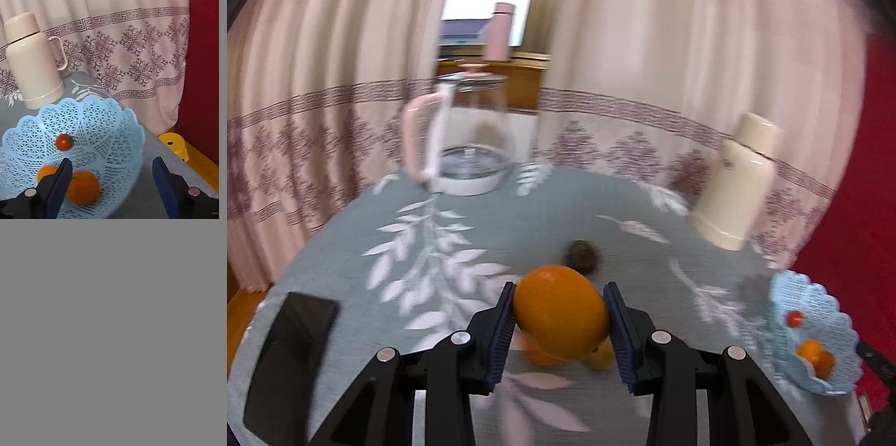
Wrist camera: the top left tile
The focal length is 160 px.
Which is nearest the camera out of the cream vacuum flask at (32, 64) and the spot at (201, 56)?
The cream vacuum flask at (32, 64)
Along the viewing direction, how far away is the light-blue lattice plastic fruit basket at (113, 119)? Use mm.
226 mm
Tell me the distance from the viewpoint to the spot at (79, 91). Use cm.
40.0 cm
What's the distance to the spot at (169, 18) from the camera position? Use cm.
69.8 cm
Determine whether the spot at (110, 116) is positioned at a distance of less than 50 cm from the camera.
Yes
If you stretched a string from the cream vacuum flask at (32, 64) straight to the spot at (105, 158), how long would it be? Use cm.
28.3 cm
